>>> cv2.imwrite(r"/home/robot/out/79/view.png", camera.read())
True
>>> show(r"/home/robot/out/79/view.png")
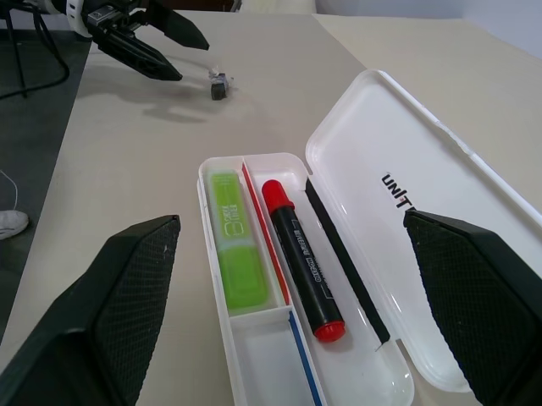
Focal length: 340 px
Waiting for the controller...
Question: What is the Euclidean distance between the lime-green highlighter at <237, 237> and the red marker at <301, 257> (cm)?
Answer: The real-world distance between the lime-green highlighter at <237, 237> and the red marker at <301, 257> is approximately 4.4 cm.

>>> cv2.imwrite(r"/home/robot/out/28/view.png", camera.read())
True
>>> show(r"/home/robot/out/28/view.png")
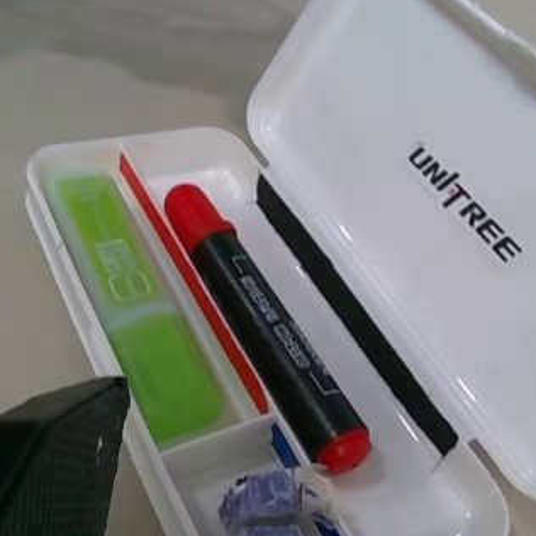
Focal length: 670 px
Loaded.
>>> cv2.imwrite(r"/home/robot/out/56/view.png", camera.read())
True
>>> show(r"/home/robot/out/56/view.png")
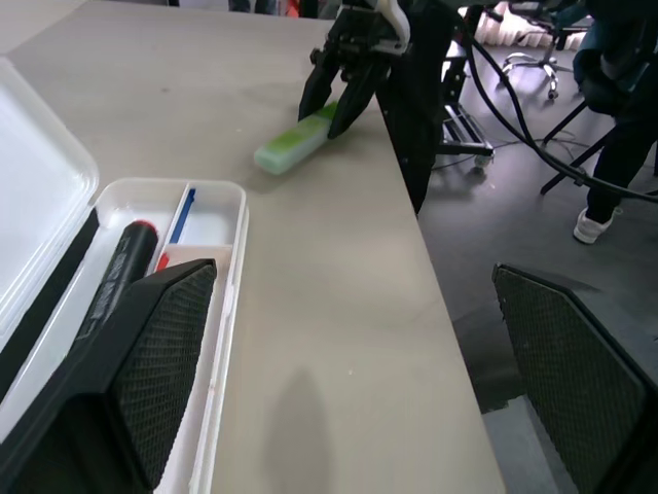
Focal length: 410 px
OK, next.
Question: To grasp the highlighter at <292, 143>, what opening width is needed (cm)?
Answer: The highlighter at <292, 143> is approximately 2.6 cm in width.

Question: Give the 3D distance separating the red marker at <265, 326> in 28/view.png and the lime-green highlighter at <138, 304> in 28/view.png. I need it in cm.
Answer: The distance of the red marker at <265, 326> in 28/view.png from the lime-green highlighter at <138, 304> in 28/view.png is about 4.2 cm.

